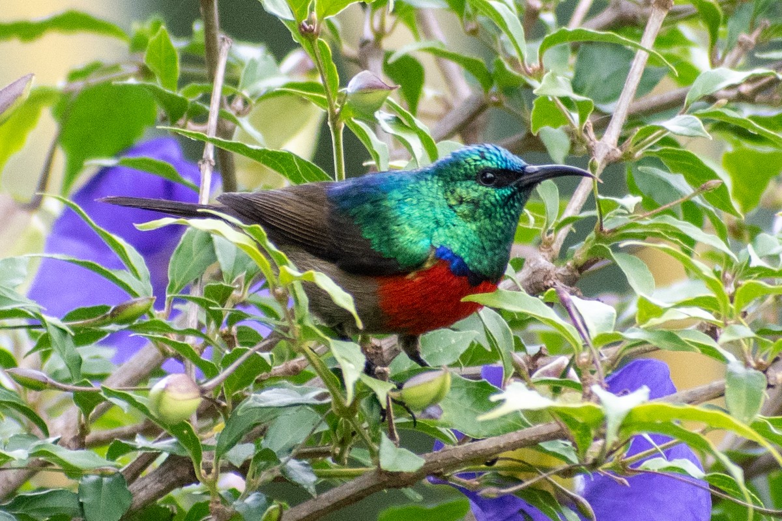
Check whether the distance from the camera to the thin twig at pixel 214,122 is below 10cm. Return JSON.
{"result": false}
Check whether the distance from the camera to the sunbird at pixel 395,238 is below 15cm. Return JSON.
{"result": false}
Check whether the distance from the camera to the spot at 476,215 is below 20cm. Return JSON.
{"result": false}
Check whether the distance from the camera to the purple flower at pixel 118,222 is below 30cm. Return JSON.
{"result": false}
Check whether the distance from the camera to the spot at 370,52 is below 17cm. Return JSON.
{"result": false}
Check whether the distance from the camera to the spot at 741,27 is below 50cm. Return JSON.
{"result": true}
